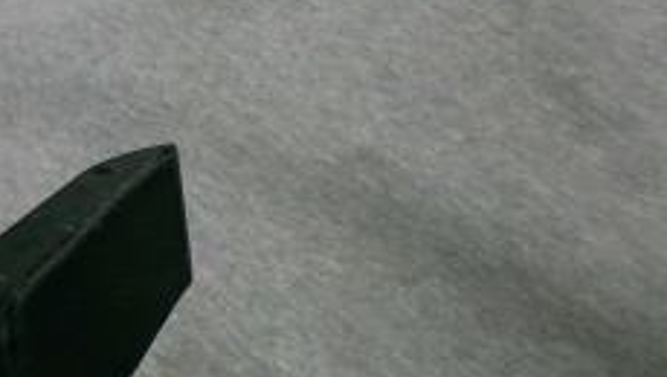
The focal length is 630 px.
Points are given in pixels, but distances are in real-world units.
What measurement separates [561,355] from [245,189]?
8.8cm

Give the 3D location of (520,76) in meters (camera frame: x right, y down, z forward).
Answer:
(0.050, -0.030, 0.161)

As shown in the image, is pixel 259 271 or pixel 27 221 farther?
pixel 259 271

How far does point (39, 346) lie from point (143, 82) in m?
0.14

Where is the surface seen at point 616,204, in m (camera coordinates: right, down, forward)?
(0.065, 0.004, 0.138)

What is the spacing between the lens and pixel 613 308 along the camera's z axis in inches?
5.03

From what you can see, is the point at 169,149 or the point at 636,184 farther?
the point at 636,184

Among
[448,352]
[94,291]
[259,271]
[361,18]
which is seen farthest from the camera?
[361,18]

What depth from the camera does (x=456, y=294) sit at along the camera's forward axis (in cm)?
14.0

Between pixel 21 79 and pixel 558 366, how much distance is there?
0.18 metres

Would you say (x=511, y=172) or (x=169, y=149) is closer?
(x=169, y=149)

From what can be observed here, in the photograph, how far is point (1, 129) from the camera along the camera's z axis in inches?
8.12

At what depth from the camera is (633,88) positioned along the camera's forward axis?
0.15 meters

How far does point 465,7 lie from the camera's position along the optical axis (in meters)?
0.17

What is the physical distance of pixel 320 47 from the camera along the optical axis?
7.19 inches

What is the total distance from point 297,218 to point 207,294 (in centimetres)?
2.7

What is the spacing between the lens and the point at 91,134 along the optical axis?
195 millimetres

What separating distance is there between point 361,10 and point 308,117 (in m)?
0.04

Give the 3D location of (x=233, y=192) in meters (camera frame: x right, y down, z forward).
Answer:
(-0.025, 0.001, 0.170)

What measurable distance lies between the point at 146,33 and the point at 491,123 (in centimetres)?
11.9

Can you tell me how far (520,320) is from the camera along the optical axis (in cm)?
13.3

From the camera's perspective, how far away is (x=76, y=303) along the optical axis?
2.90 inches

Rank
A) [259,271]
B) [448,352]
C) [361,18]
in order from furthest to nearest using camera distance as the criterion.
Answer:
[361,18] → [259,271] → [448,352]
